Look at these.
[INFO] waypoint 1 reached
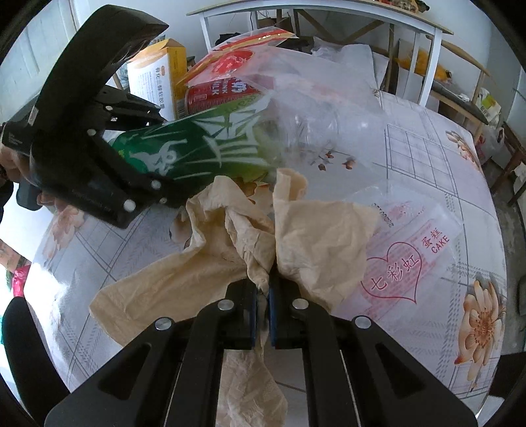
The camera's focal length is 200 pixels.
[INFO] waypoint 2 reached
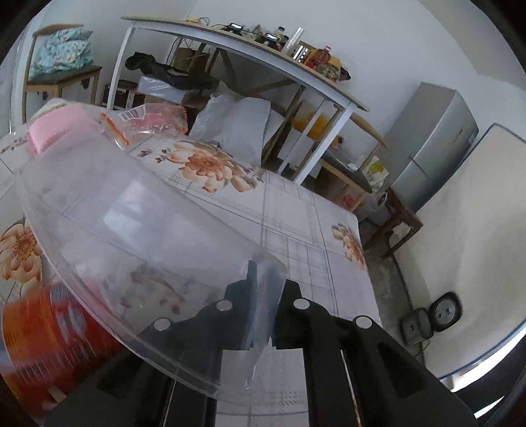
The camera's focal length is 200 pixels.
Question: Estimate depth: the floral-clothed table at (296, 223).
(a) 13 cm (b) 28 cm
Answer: b

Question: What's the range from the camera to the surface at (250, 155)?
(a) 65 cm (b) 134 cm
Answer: b

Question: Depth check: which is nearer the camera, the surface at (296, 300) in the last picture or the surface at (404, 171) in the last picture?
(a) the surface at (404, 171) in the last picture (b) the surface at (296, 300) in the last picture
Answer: b

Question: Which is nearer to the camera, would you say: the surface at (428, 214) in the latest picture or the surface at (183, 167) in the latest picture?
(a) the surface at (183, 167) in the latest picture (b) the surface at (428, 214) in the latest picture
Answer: a

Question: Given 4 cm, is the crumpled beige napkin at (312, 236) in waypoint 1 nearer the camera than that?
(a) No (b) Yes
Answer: a

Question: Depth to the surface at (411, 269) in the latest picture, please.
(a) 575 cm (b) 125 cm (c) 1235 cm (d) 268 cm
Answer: b

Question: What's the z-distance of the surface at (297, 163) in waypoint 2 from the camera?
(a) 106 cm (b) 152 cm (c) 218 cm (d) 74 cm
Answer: b

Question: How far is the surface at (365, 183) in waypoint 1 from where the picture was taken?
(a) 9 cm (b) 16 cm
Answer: b

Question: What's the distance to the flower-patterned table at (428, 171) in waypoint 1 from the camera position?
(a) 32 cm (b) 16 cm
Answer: b

